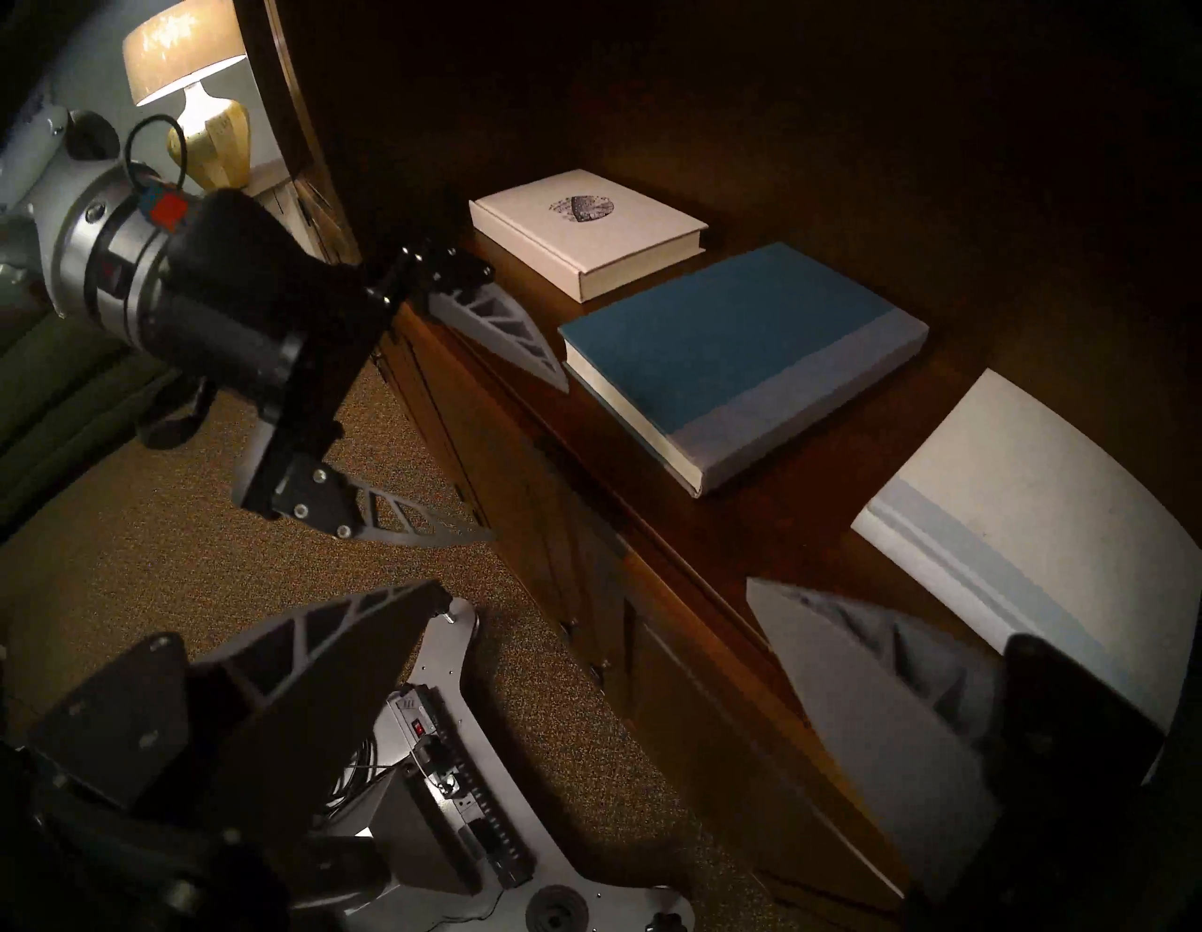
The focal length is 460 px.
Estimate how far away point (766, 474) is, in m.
0.283
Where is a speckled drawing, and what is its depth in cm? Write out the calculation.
Pixel: (582, 208)
Edges: (549, 208), (613, 208)
Apparent size = 613 − 549 = 64 px
Real size ≈ 7.1 cm
Depth = focal length × real size ÷ apparent size = 460 × 7.1 ÷ 64 = 51.0 cm
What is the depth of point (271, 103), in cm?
70.7
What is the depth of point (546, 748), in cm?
84.3
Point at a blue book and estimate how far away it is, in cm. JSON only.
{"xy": [724, 361], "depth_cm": 30.7}
